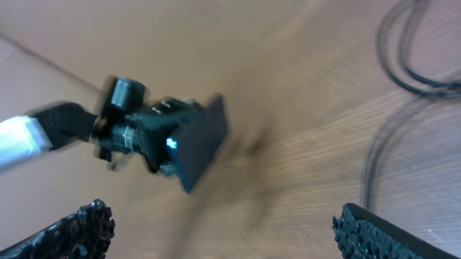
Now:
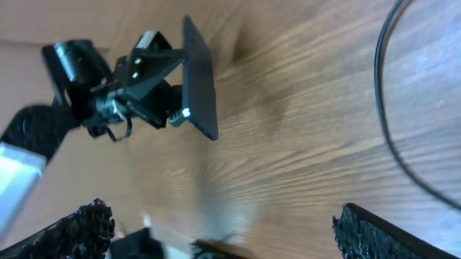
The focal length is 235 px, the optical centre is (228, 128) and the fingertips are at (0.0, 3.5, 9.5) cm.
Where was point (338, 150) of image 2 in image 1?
out of view
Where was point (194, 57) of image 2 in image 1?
[208, 119]
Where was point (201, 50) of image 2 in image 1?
[218, 121]
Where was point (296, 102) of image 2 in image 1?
[284, 200]
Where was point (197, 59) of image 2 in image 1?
[210, 122]
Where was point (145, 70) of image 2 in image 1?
[167, 112]
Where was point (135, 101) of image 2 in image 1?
[147, 131]
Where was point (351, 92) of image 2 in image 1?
[339, 200]
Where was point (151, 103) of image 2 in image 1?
[157, 143]
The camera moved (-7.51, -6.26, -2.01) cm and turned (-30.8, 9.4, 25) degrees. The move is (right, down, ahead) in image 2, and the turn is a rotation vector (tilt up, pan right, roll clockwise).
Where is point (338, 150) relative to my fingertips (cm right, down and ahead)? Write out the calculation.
Same point in image 1: out of view, so can't triangulate
Depth ≈ 29.0 cm
Right of the camera ≈ 13.7 cm
Down from the camera ≈ 2.8 cm
Offset = (right, down, depth) - fingertips = (13.7, 2.8, 29.0) - (0.0, 3.5, 9.5) = (13.7, -0.7, 19.5) cm
Is that point where the fingertips would close? no
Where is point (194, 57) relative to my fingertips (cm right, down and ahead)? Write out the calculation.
Same point in image 1: (208, 119)
Lens distortion: small
Without the rotation = (208, 119) rotated by (30.8, -9.4, -25) degrees = (127, 0)
Parallax in x = 127 - 194 = -67 px
Pixels from centre = 127 - 228 = -101 px
Depth = (focal length · move right - pixels from centre · move ahead) / parallax = (235 · (-7.51) - (-101) · (-2.01)) / (-67) = (-1764.85 - 203.01) / (-67) = -1967.86 / (-67) = 29.4 cm
Right of the camera = (x - centre x) · depth / focal length = (194 - 228) · 29.4 / 235 = -4.3 cm
Down from the camera = (y - centre y) · depth / focal length = (57 - 128) · 29.4 / 235 = -8.9 cm
Offset = (right, down, depth) - fingertips = (-4.3, -8.9, 29.4) - (0.0, 3.5, 9.5) = (-4.3, -12.4, 19.9) cm
Is that point where the fingertips would close? no
